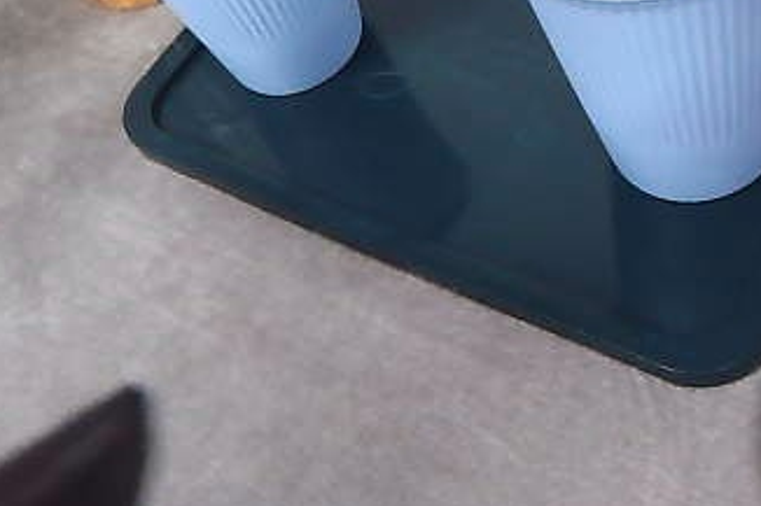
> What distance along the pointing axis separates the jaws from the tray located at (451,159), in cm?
Roughly 23.7 cm ahead of the tips.
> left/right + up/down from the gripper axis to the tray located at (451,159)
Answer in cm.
Shift 0.1 cm to the left and 6.0 cm down.
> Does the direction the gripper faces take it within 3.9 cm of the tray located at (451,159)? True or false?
False
